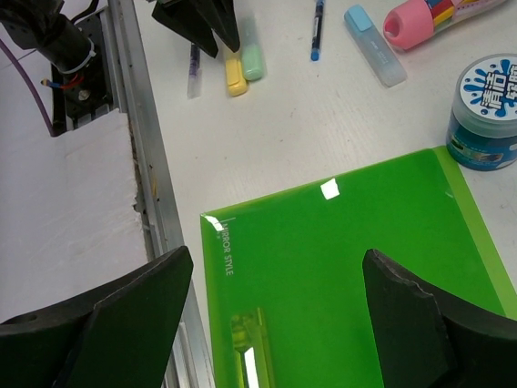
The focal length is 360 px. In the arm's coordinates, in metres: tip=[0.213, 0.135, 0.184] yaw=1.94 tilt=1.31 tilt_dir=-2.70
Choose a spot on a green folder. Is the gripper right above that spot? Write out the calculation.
Green folder: at (284, 253)
Spot straight below the gripper: (335, 316)
Gap right in the picture ≈ -0.045 m
Gap up in the picture ≈ 0.059 m
Picture right, in the arm's axes = (cos(yaw), sin(yaw)) = (cos(1.94), sin(1.94)) = (-0.361, 0.933)
Picture up, in the arm's axes = (-sin(yaw), cos(yaw)) = (-0.933, -0.361)
Move = gap right × picture right + gap up × picture up = -0.045 × (-0.361, 0.933) + 0.059 × (-0.933, -0.361) = (-0.039, -0.063) m
New position = tip + move = (0.213, 0.135) + (-0.039, -0.063) = (0.174, 0.072) m
Length of the move = √((-0.039)² + (-0.063)²) = 0.074 m
Lined up (within 0.02 m)? 0.074 ≥ 0.02, so no
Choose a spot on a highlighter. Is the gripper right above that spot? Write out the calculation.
Highlighter: at (379, 56)
Spot straight below the gripper: (335, 316)
Gap right in the picture ≈ 0.061 m
Gap up in the picture ≈ 0.262 m
Picture right, in the arm's axes = (cos(yaw), sin(yaw)) = (cos(1.94), sin(1.94)) = (-0.361, 0.933)
Picture up, in the arm's axes = (-sin(yaw), cos(yaw)) = (-0.933, -0.361)
Move = gap right × picture right + gap up × picture up = 0.061 × (-0.361, 0.933) + 0.262 × (-0.933, -0.361) = (-0.266, -0.038) m
New position = tip + move = (0.213, 0.135) + (-0.266, -0.038) = (-0.053, 0.097) m
Length of the move = √((-0.266)² + (-0.038)²) = 0.269 m
Lined up (within 0.02 m)? 0.269 ≥ 0.02, so no
